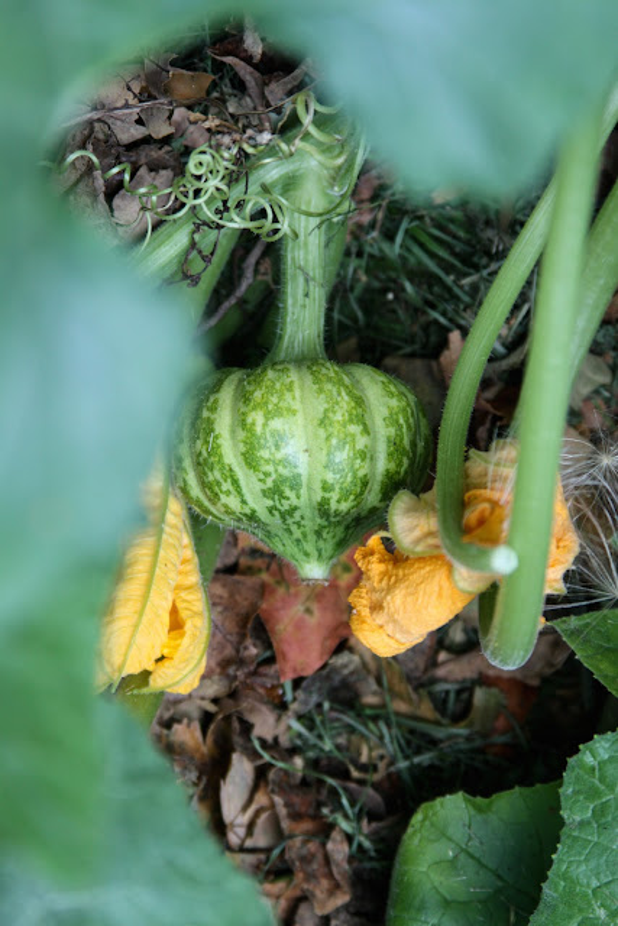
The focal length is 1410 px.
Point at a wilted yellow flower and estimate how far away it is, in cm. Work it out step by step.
Position in the image: (427, 569)
Opposite edges: (352, 630), (560, 488)
Apparent size = √((560 - 352)² + (630 - 488)²) = 252 px
Actual size ≈ 8.5 cm
Distance = focal length · actual size / apparent size = 1410 · 8.5 / 252 = 47.6 cm
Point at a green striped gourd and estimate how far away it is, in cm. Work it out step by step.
Position in the image: (300, 401)
Opposite edges: (300, 575), (317, 106)
Apparent size = √((317 - 300)² + (575 - 106)²) = 469 px
Actual size ≈ 17.2 cm
Distance = focal length · actual size / apparent size = 1410 · 17.2 / 469 = 51.7 cm
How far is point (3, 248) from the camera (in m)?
0.316
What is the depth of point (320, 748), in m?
0.648
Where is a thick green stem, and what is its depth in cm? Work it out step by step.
Position in the image: (543, 405)
Opposite edges: (508, 666), (595, 119)
Apparent size = √((595 - 508)² + (666 - 119)²) = 554 px
Actual size ≈ 15.8 cm
Distance = focal length · actual size / apparent size = 1410 · 15.8 / 554 = 40.2 cm
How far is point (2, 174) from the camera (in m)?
0.314
